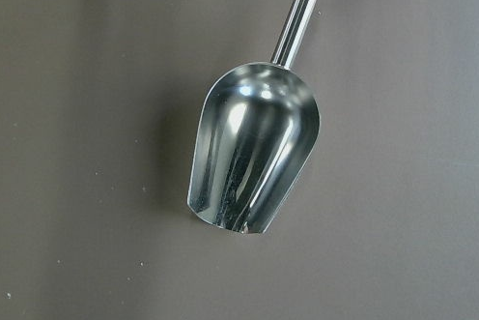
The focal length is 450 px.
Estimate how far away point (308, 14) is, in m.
0.363
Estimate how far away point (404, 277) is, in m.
0.393
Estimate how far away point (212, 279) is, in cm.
38.5
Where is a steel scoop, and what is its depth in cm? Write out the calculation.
Location: (253, 147)
Opposite edges: (217, 79), (316, 104)
Apparent size = √((316 - 217)² + (104 - 79)²) = 102 px
True size ≈ 8.2 cm
Depth = focal length × true size / apparent size = 450 × 8.2 / 102 = 36.2 cm
